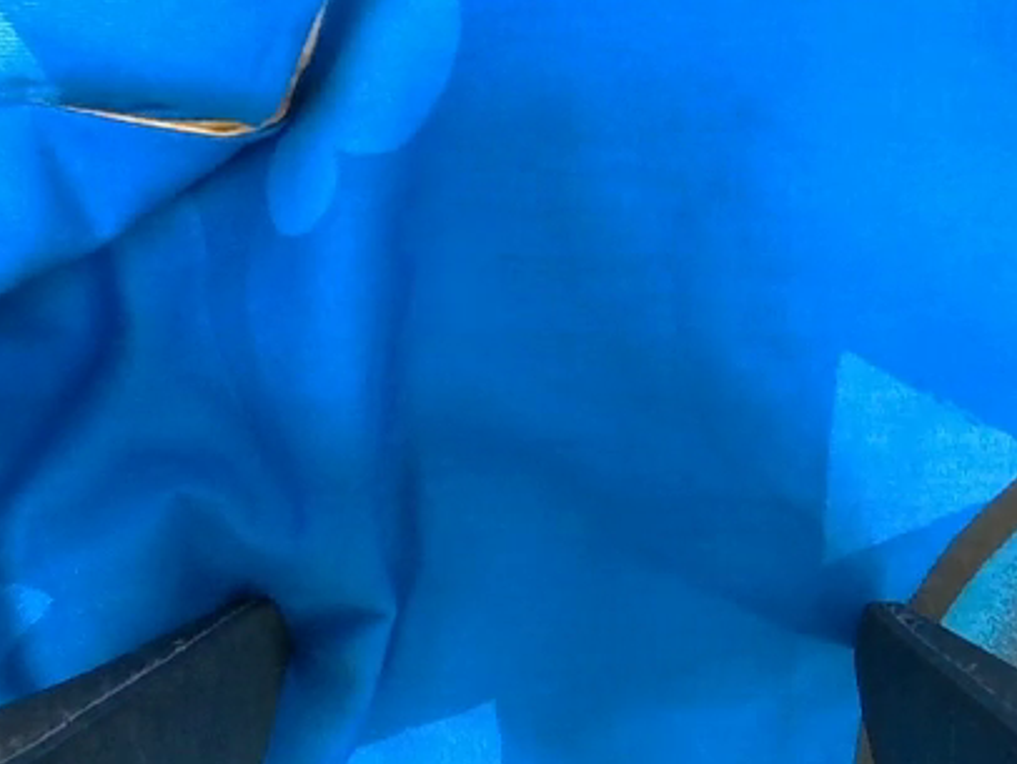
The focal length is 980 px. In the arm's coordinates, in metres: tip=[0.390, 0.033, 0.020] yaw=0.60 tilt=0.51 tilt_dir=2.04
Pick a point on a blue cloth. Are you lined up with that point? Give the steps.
Blue cloth: at (629, 306)
Where the gripper would land: (568, 621)
Error right in the picture ≈ 0.008 m
Error up in the picture ≈ 0.048 m
Picture right, in the arm's axes = (cos(yaw), sin(yaw)) = (cos(0.60), sin(0.60)) = (0.825, 0.565)
Picture up, in the arm's axes = (-sin(yaw), cos(yaw)) = (-0.565, 0.825)
Move = error right × picture right + error up × picture up = 0.008 × (0.825, 0.565) + 0.048 × (-0.565, 0.825) = (-0.021, 0.044) m
Target = tip + move = (0.390, 0.033) + (-0.021, 0.044) = (0.369, 0.077) m
Length of the move = √((-0.021)² + 0.044²) = 0.049 m
Lined up (within 0.02 m)? 0.049 ≥ 0.02, so no
